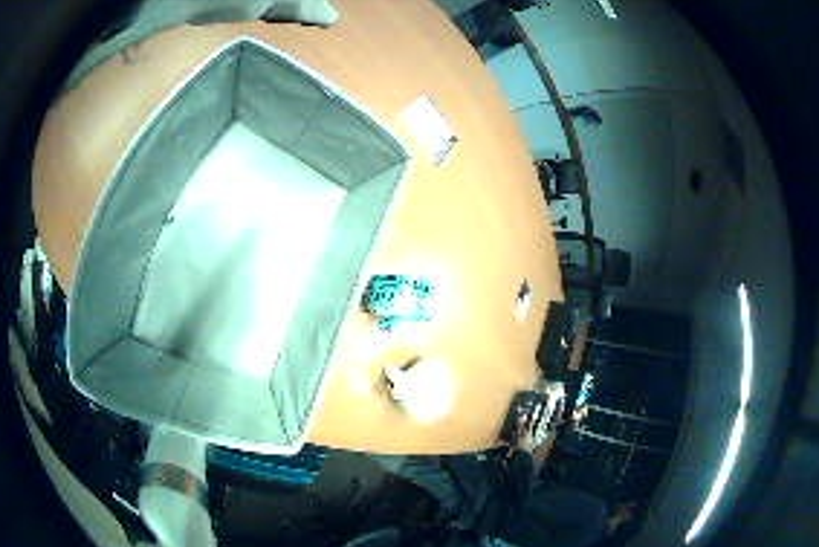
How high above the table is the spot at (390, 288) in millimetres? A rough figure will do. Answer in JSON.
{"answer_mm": 68}
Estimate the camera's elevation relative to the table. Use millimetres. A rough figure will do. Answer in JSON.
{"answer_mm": 332}
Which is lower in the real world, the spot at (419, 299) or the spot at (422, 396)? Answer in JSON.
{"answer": "spot at (419, 299)"}
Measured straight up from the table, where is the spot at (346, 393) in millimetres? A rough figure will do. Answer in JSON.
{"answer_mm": 0}
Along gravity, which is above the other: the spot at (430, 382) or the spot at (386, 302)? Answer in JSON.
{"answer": "spot at (430, 382)"}
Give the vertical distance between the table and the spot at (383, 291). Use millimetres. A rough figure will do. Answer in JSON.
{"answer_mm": 60}
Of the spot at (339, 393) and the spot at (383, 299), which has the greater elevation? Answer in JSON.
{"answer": "spot at (383, 299)"}
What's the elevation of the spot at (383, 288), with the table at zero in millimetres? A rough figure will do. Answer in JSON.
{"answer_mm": 56}
